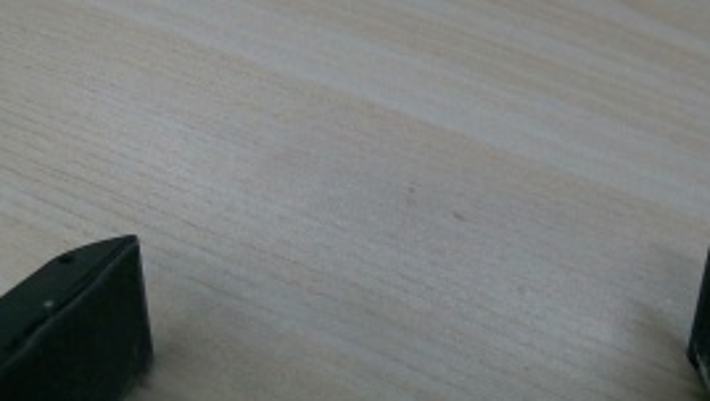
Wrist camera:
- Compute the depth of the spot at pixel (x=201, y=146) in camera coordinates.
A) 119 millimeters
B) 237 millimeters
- A) 119 millimeters
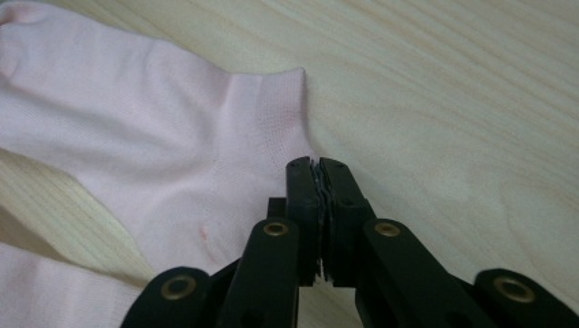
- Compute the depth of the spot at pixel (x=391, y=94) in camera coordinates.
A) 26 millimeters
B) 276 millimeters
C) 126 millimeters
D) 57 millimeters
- C) 126 millimeters
